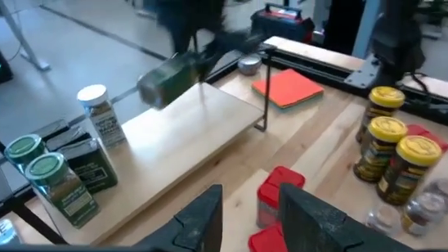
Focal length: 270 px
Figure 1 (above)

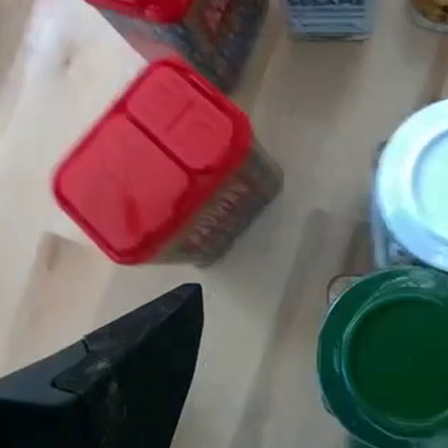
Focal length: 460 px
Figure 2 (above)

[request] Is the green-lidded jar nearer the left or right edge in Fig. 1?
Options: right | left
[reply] left
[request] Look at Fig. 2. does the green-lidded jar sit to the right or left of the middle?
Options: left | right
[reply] right
